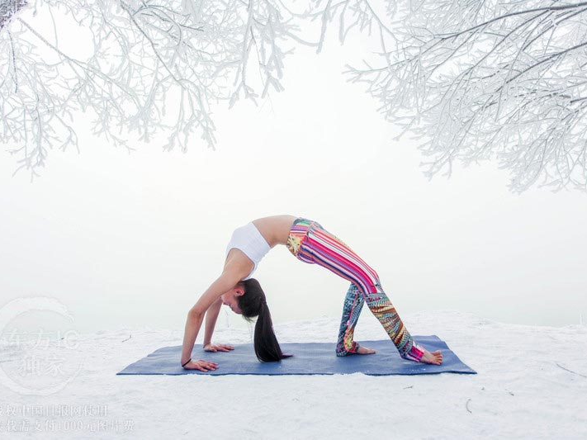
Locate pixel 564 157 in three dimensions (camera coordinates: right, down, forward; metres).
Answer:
(2.61, -0.60, 3.88)

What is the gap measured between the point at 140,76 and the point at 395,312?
11.1 feet

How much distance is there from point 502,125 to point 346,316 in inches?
95.1

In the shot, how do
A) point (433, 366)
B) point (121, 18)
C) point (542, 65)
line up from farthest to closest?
point (121, 18)
point (542, 65)
point (433, 366)

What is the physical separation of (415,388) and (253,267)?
1.12 metres

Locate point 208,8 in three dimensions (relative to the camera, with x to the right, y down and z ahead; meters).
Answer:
(-0.72, -1.80, 3.48)

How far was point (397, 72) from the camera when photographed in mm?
2867

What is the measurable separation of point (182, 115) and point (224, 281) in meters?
1.52

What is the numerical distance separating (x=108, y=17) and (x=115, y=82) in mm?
597

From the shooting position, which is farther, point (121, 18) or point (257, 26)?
point (121, 18)

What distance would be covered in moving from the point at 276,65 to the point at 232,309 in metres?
1.63

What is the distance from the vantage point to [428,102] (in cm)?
367

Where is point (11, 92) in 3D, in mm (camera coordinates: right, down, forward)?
(-2756, -1239, 4021)

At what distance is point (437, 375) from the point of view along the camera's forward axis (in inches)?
86.8

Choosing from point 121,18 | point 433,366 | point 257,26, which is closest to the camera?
point 257,26

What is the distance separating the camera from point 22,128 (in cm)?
400

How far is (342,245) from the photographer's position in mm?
2522

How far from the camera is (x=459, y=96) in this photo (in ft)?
10.8

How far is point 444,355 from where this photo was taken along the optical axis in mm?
2606

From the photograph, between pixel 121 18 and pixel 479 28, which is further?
pixel 121 18

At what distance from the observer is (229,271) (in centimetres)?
236

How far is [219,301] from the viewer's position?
2.84 m
